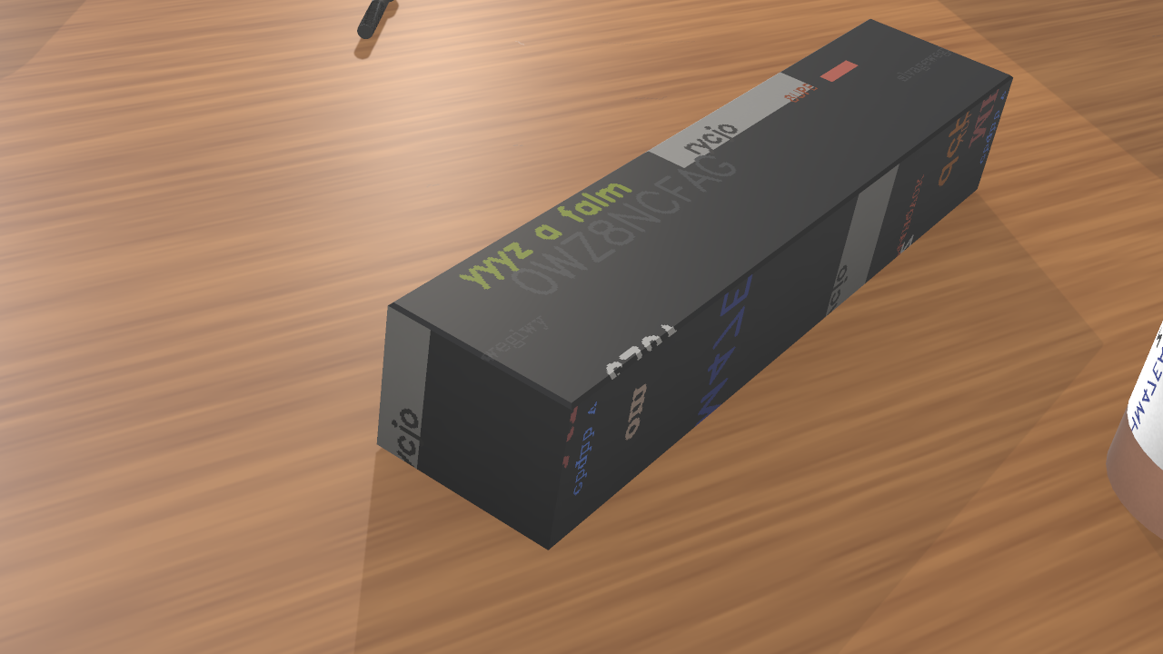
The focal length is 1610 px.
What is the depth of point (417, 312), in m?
0.32
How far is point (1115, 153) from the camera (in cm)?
49.4
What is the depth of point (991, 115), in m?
0.44
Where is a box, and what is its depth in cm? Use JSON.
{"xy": [678, 277], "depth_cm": 33.7}
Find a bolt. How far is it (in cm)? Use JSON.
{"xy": [372, 18], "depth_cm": 48.7}
